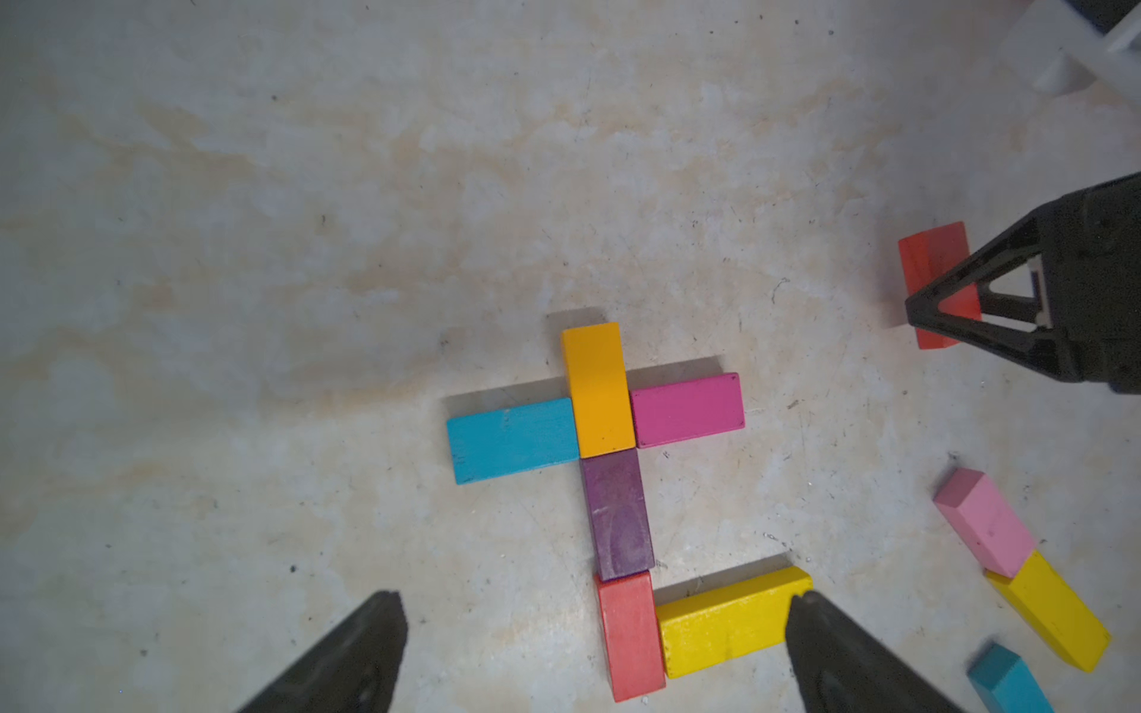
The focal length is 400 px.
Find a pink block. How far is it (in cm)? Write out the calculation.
Location: (972, 503)
Edge pixels: (962, 540), (1009, 505)
Size in the image = √((1009 - 962)² + (540 - 505)²) = 59 px
Physical size ≈ 3.4 cm
Depth = focal length · physical size / size in the image = 400 · 3.4 / 59 = 23.1 cm
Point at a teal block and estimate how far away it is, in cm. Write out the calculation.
Location: (520, 439)
Edge pixels: (451, 452), (574, 428)
Size in the image = √((574 - 451)² + (452 - 428)²) = 125 px
Physical size ≈ 5.8 cm
Depth = focal length · physical size / size in the image = 400 · 5.8 / 125 = 18.6 cm
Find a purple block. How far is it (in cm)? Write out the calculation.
Location: (612, 473)
Edge pixels: (590, 519), (645, 510)
Size in the image = √((645 - 590)² + (519 - 510)²) = 56 px
Physical size ≈ 2.8 cm
Depth = focal length · physical size / size in the image = 400 · 2.8 / 56 = 20.0 cm
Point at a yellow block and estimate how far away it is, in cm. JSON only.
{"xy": [727, 622], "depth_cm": 20.8}
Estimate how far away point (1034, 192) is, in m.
0.264
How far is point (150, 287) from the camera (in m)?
0.174
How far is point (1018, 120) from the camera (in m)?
0.262
